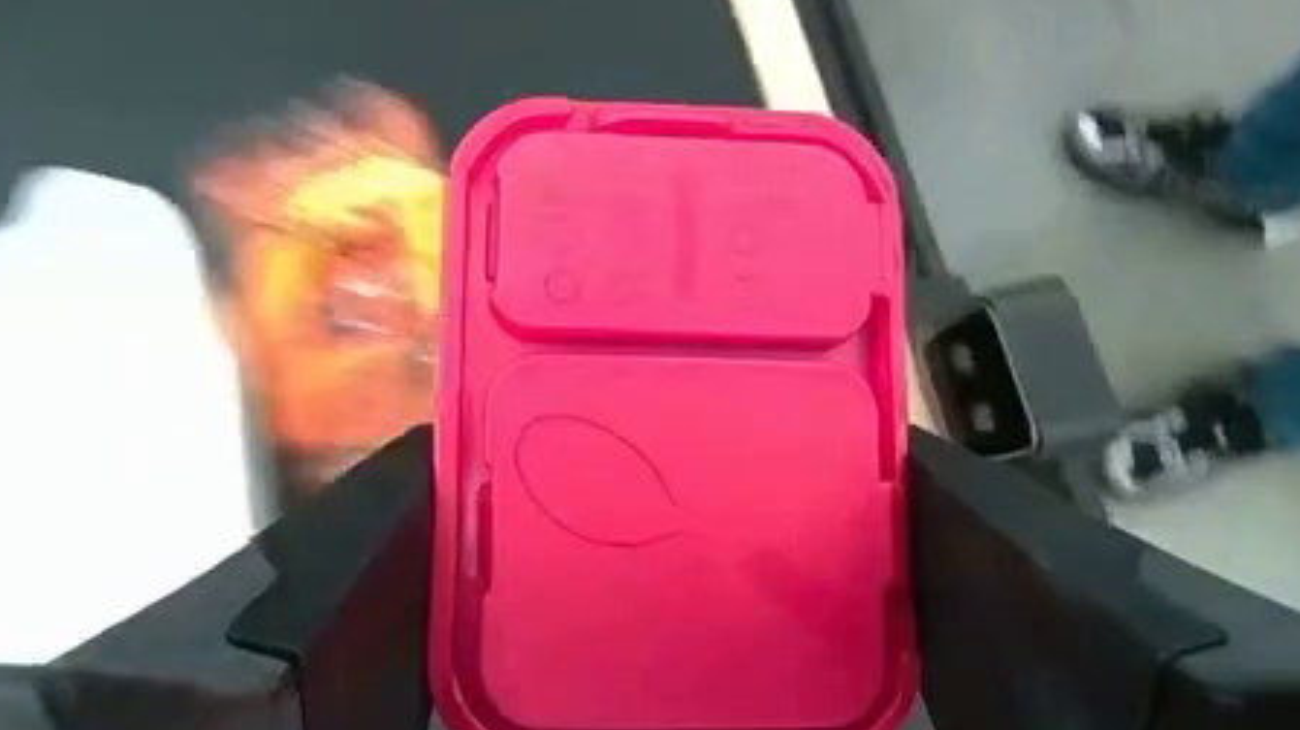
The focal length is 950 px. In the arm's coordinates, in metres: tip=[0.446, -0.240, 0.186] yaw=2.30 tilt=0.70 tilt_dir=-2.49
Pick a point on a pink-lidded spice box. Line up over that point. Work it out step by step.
Pink-lidded spice box: pixel (670, 426)
Where the gripper would land: (662, 482)
Offset right in the picture ≈ -0.004 m
Offset up in the picture ≈ 0.001 m
Picture right, in the arm's axes = (cos(yaw), sin(yaw)) = (cos(2.30), sin(2.30)) = (-0.666, 0.746)
Picture up, in the arm's axes = (-sin(yaw), cos(yaw)) = (-0.746, -0.666)
Move = offset right × picture right + offset up × picture up = -0.004 × (-0.666, 0.746) + 0.001 × (-0.746, -0.666) = (0.002, -0.004) m
New position = tip + move = (0.446, -0.240) + (0.002, -0.004) = (0.448, -0.244) m
Length of the move = √(0.002² + (-0.004)²) = 0.004 m
Lined up before moving (within 0.02 m)? 0.004 < 0.02, so yes
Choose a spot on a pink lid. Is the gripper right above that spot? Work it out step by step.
Pink lid: pixel (466, 571)
Where the gripper would land: (662, 482)
Offset right in the picture ≈ -0.021 m
Offset up in the picture ≈ -0.012 m
Picture right, in the arm's axes = (cos(yaw), sin(yaw)) = (cos(2.30), sin(2.30)) = (-0.666, 0.746)
Picture up, in the arm's axes = (-sin(yaw), cos(yaw)) = (-0.746, -0.666)
Move = offset right × picture right + offset up × picture up = -0.021 × (-0.666, 0.746) + (-0.012) × (-0.746, -0.666) = (0.023, -0.008) m
New position = tip + move = (0.446, -0.240) + (0.023, -0.008) = (0.469, -0.248) m
Length of the move = √(0.023² + (-0.008)²) = 0.024 m
Lined up (within 0.02 m)? 0.024 ≥ 0.02, so no
